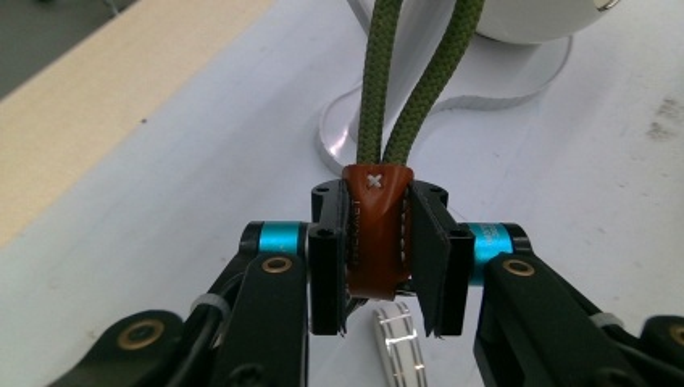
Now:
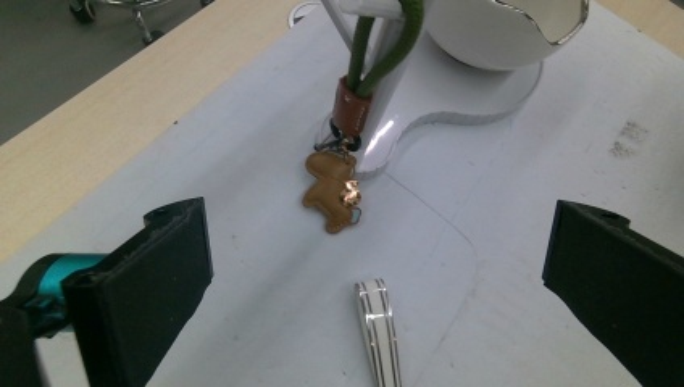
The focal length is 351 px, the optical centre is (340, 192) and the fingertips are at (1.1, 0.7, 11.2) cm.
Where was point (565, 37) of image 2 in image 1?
[613, 1]
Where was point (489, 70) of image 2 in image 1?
[516, 44]
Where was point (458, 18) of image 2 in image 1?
out of view
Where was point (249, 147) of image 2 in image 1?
[236, 148]
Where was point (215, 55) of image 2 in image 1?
[188, 35]
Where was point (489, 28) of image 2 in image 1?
out of view
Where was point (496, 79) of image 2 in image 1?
[521, 55]
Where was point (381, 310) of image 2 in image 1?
[404, 334]
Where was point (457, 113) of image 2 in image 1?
[479, 97]
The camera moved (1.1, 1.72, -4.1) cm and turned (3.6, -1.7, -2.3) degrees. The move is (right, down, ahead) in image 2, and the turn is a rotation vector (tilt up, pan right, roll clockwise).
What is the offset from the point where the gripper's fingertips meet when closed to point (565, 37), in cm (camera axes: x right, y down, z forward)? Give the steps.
Same point in image 1: (613, 1)
Lens distortion: small
Without the rotation = (613, 1) rotated by (-3.6, 1.7, 2.3) degrees = (628, 36)
Disparity in x = 628 - 565 = 63 px
Pixels from centre = 628 - 340 = 288 px
Depth = (focal length * move right - pixels from centre * move ahead) / disparity = (351 * 1.1 - 288 * (-4.1)) / 63 = (386.1 - (-1180.8)) / 63 = 1566.9 / 63 = 24.9 cm
Right of the camera: about 16.2 cm
Down from the camera: about -11.1 cm
From the fingertips = (right, down, depth) - fingertips = (16.2, -11.1, 24.9) - (1.1, 0.7, 11.2) = (15.1, -11.8, 13.7) cm
Between the fingers? no
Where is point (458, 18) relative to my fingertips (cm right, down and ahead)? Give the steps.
Same point in image 1: out of view, so can't triangulate
Depth by eye: about 23.9 cm
Right of the camera: about 8.2 cm
Down from the camera: about -12.0 cm
From the fingertips = (right, down, depth) - fingertips = (8.2, -12.0, 23.9) - (1.1, 0.7, 11.2) = (7.1, -12.7, 12.7) cm
Between the fingers? no
